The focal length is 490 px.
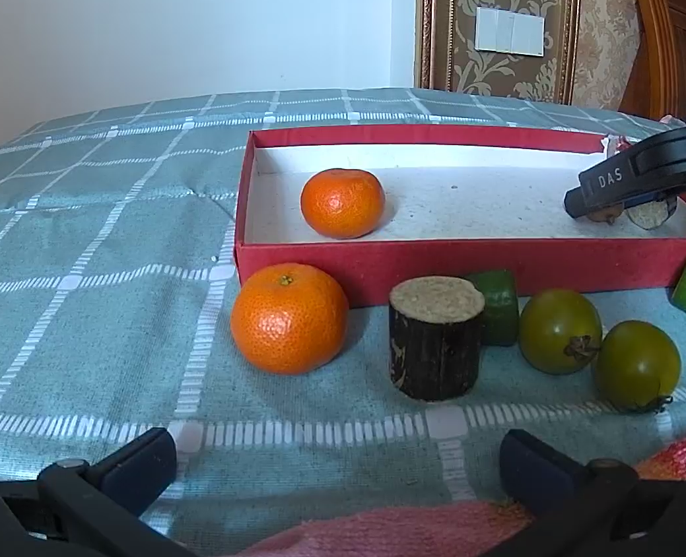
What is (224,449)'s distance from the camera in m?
0.153

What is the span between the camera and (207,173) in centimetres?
37.0

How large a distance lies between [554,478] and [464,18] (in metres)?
0.930

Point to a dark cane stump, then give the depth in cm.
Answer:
[434,337], 16.0 cm

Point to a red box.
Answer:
(417, 268)

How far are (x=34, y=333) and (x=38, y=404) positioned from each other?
0.054m

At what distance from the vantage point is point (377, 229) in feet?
0.926

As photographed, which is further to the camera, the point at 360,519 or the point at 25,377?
the point at 25,377

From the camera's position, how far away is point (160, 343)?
19.9cm

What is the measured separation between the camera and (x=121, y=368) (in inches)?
7.27

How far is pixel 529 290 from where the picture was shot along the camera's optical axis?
0.225 m

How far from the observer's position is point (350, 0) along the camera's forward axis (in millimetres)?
833

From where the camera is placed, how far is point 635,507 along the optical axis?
77 mm

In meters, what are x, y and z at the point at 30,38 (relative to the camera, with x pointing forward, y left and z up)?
(0.669, 0.548, 0.438)

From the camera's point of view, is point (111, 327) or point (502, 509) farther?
point (111, 327)

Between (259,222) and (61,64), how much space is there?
714mm

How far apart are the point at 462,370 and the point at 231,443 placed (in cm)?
8.3

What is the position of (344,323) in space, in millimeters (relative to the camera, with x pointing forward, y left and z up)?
(181, 0, -17)

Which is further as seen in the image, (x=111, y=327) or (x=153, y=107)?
(x=153, y=107)
